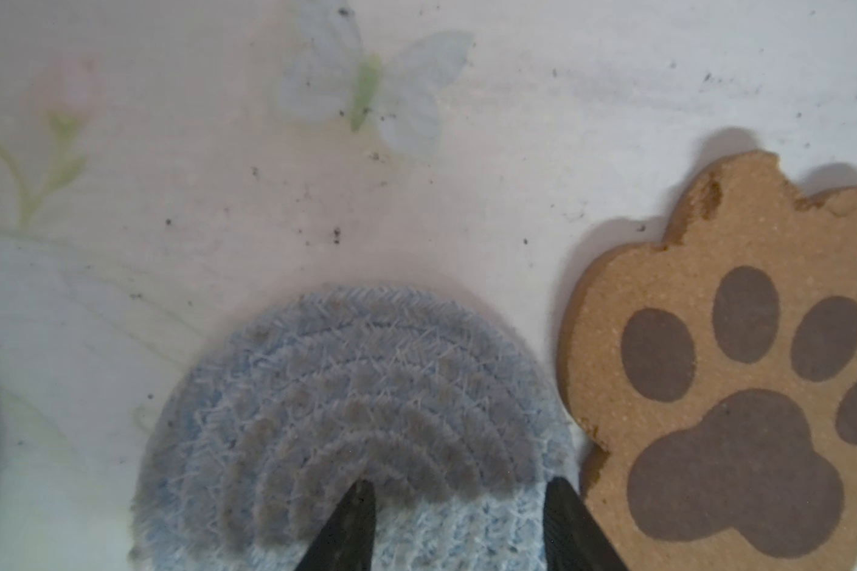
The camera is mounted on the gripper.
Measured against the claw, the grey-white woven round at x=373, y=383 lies left.
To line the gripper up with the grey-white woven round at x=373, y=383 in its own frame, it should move 20 millimetres to the left and 23 millimetres up.
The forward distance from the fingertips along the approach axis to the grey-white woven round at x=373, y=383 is 13 millimetres.
